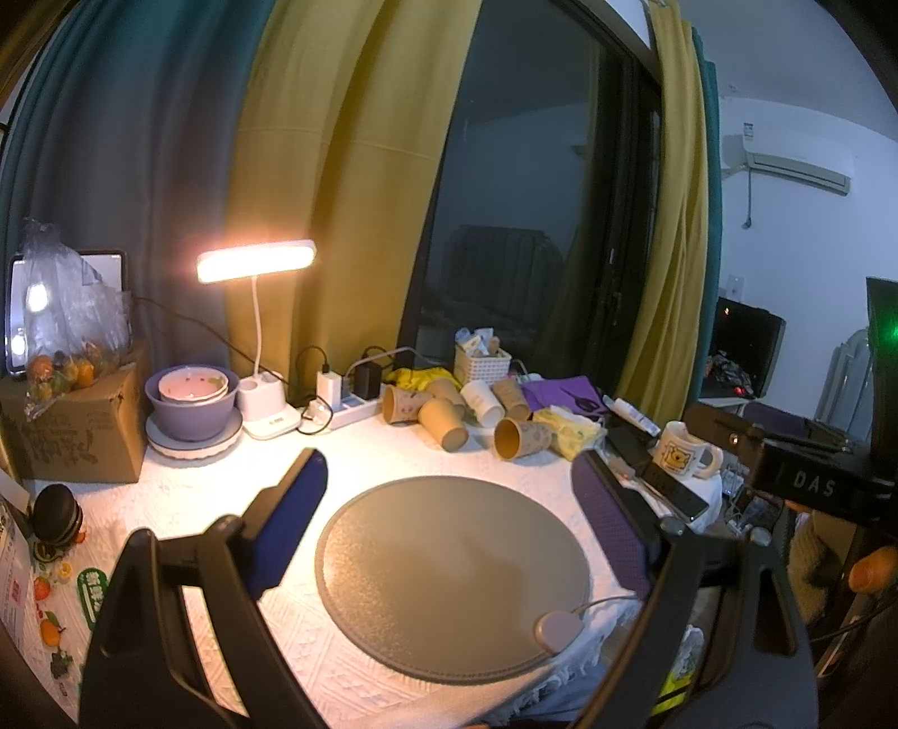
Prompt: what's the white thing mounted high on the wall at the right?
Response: an air conditioner

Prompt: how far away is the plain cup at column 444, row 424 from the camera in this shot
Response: 22.4 in

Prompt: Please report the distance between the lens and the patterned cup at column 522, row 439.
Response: 21.2 in

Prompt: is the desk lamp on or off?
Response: The desk lamp is on.

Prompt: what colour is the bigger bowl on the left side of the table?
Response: The bigger bowl is purple.

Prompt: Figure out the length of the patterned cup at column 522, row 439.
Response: 4.1 in

